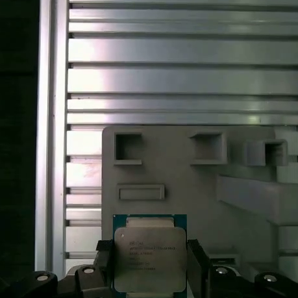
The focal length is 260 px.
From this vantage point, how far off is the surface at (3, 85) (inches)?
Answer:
Estimated at 44.6 in.
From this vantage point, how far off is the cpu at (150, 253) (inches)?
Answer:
Estimated at 5.9 in.
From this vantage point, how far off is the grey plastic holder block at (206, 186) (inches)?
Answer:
Estimated at 12.7 in.
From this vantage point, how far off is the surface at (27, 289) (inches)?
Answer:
Estimated at 3.6 in.
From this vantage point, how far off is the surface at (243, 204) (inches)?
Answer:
Estimated at 9.9 in.
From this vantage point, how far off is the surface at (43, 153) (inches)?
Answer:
Estimated at 12.4 in.
